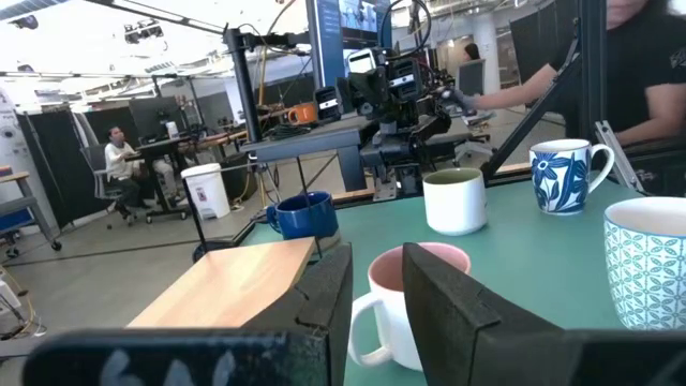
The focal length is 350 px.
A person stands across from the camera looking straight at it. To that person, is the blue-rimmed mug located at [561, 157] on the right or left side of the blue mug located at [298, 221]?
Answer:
left
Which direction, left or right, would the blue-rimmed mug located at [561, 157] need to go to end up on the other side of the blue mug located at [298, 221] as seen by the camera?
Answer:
left
